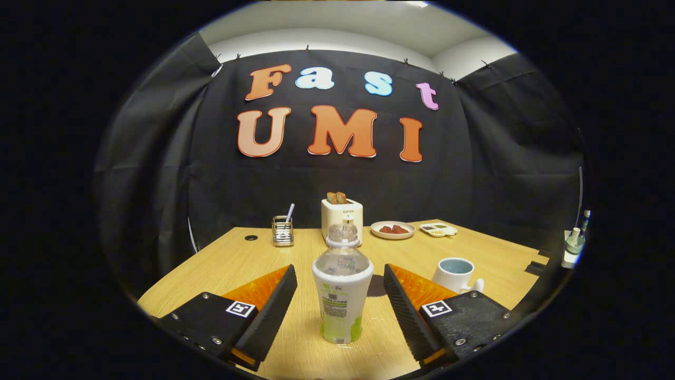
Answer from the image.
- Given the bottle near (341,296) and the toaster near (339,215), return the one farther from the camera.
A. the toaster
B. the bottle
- A
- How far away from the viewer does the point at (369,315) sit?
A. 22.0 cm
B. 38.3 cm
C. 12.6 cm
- A
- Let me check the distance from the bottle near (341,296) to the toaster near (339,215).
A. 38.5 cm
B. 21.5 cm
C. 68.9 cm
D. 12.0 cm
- A
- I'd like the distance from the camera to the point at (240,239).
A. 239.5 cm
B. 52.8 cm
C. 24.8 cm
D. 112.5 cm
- B
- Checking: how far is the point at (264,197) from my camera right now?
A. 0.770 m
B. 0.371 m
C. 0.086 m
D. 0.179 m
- A
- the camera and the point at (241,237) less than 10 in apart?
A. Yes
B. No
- B
